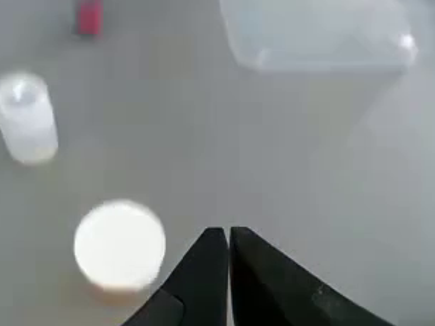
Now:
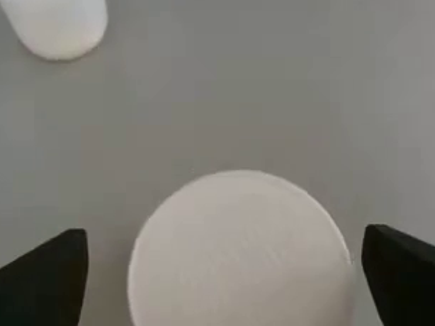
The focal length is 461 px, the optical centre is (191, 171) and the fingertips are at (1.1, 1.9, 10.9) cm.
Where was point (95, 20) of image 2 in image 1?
[52, 145]
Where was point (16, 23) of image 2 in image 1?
[11, 149]
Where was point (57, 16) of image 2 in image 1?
[33, 145]
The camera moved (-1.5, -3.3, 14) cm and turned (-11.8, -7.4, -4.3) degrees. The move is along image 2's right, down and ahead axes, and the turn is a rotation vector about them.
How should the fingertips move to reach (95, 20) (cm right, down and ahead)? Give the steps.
Same point in image 1: (52, 145)
Lens distortion: small, but the shift is too small to rely on once the turn is undone
Depth: about 15.3 cm
Right of the camera = (x - centre x) * depth / focal length = (95 - 191) * 15.3 / 461 = -3.2 cm
Down from the camera = (y - centre y) * depth / focal length = (20 - 171) * 15.3 / 461 = -5.0 cm
From the fingertips = (right, down, depth) - fingertips = (-3.2, -5.0, 15.3) - (1.1, 1.9, 10.9) = (-4.3, -6.9, 4.4) cm
Between the fingers? no
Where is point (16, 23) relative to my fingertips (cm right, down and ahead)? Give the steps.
Same point in image 1: (11, 149)
Lens distortion: small
Corrected for the turn = (11, 149) rotated by (11.8, 7.4, 4.3) degrees = (78, 43)
Disparity in x = 78 - 16 = 62 px
Pixels from centre = 78 - 191 = -113 px
Depth = (focal length * move right - pixels from centre * move ahead) / disparity = (461 * (-1.5) - (-113) * 14) / 62 = (-691.5 - (-1582)) / 62 = 890.5 / 62 = 14.4 cm
Right of the camera = (x - centre x) * depth / focal length = (16 - 191) * 14.4 / 461 = -5.5 cm
Down from the camera = (y - centre y) * depth / focal length = (23 - 171) * 14.4 / 461 = -4.6 cm
From the fingertips = (right, down, depth) - fingertips = (-5.5, -4.6, 14.4) - (1.1, 1.9, 10.9) = (-6.6, -6.5, 3.5) cm
Between the fingers? no
